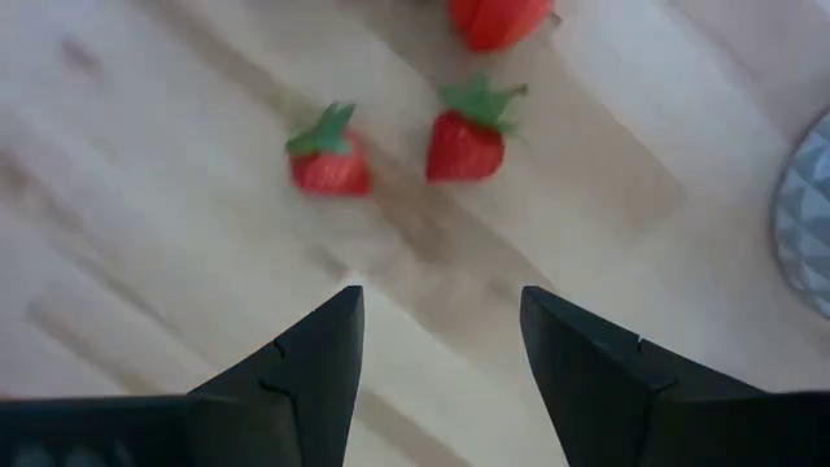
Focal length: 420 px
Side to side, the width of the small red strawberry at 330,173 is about 3.0 cm.
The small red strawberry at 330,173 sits 16.9 cm from the camera.
